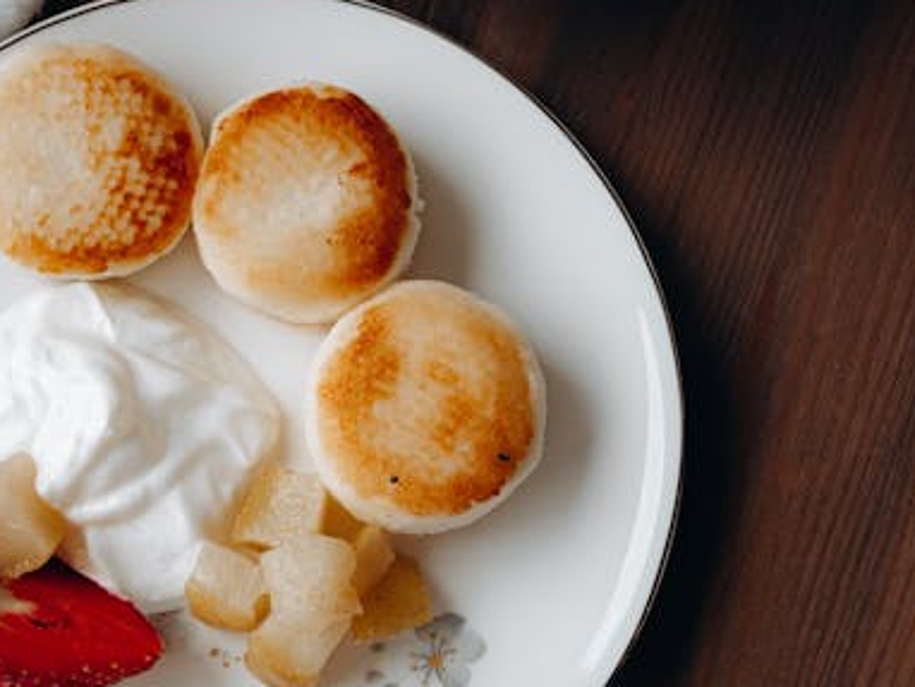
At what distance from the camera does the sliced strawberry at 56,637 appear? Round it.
Roughly 56cm

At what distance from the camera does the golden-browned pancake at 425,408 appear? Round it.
Roughly 56cm

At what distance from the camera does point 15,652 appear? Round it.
Roughly 55cm

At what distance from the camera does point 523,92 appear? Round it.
Roughly 59cm

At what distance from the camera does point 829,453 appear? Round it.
Roughly 58cm

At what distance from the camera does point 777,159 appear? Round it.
Roughly 60cm

